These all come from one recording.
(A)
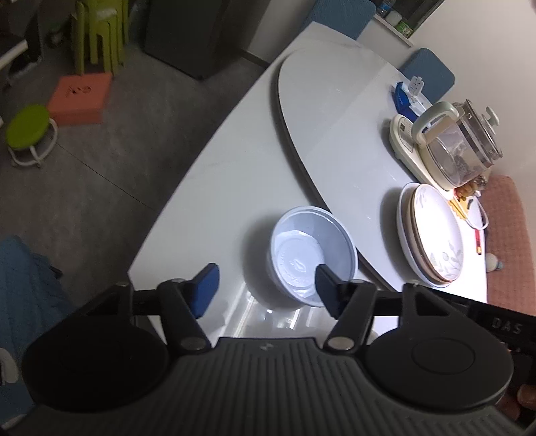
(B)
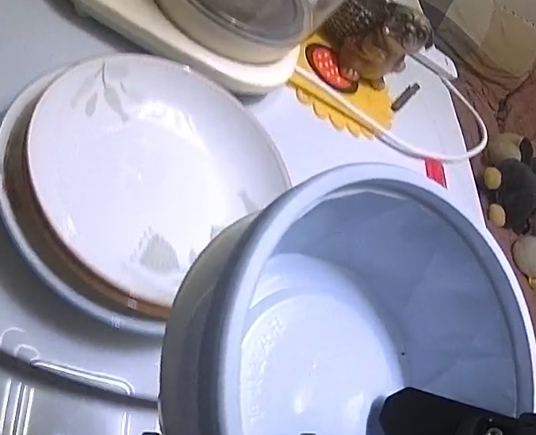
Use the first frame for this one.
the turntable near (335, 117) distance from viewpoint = 18.0in
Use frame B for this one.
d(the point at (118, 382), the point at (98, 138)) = 6.1in
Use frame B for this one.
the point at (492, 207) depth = 59.5in
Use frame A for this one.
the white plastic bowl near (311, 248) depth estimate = 13.2in
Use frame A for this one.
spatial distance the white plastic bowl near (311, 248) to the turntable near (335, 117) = 10.7in
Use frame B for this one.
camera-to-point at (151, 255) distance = 14.0in
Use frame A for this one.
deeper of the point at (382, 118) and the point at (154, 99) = The point at (154, 99)
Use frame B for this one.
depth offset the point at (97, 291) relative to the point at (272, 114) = -8.9in
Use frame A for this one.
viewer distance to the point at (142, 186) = 41.2in
